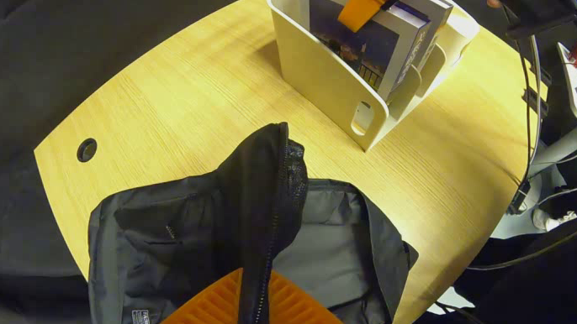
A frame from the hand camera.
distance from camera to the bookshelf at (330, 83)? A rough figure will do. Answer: approx. 36 cm
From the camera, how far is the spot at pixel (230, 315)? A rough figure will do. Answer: approx. 9 cm
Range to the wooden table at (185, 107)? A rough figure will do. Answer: approx. 45 cm
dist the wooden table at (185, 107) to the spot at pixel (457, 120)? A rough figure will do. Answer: approx. 52 cm
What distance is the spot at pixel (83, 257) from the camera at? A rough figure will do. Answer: approx. 35 cm
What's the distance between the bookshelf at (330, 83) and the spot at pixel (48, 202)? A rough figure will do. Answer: approx. 62 cm
